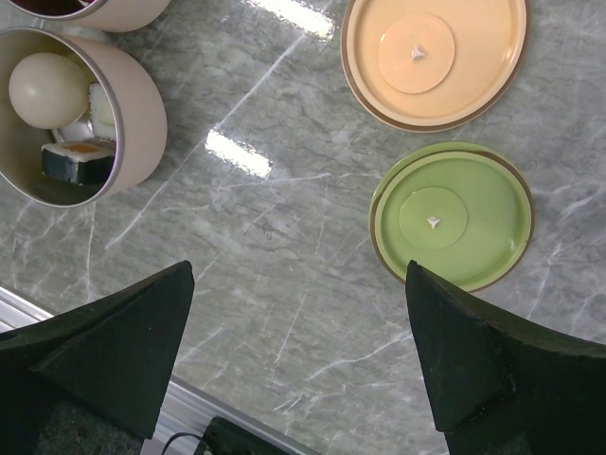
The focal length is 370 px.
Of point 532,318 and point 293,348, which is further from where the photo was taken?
point 293,348

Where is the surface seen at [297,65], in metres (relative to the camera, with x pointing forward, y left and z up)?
(0.262, 0.008, 0.112)

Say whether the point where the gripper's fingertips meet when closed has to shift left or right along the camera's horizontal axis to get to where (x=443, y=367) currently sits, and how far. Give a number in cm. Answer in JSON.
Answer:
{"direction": "right", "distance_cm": 4.4}

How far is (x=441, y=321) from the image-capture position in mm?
108

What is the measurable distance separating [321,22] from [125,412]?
24.7 centimetres

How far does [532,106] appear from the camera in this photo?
0.791 feet

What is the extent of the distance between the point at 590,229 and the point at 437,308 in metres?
0.218

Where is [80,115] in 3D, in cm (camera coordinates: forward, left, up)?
(27.6, 17.1, 8.3)

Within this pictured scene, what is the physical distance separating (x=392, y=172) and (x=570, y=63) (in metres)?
0.127

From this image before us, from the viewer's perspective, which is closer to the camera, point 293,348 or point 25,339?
point 25,339

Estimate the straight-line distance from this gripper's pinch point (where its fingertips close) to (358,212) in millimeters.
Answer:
148

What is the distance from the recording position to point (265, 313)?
33.6cm

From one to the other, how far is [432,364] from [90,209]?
33.1 cm

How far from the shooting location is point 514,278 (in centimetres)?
28.0

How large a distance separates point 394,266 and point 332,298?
0.064m

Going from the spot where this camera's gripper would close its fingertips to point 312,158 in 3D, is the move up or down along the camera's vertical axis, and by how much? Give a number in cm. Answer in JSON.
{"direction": "up", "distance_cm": 6.9}

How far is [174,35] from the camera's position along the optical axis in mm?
272

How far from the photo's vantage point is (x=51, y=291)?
1.251ft

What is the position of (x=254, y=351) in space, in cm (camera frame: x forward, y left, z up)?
(35.3, 5.3, -11.9)

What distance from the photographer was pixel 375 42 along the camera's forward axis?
0.784ft

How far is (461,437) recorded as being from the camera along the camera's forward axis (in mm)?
94

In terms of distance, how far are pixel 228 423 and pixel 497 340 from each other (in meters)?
0.384

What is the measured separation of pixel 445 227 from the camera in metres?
0.265

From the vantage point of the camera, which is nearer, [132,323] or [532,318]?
[132,323]

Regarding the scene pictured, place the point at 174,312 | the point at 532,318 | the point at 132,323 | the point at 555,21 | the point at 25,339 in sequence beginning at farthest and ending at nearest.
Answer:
1. the point at 532,318
2. the point at 555,21
3. the point at 174,312
4. the point at 132,323
5. the point at 25,339

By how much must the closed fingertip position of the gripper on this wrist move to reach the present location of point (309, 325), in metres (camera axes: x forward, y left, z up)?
(0.182, -0.005, -0.070)

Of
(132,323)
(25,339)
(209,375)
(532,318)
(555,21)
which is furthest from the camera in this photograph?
(209,375)
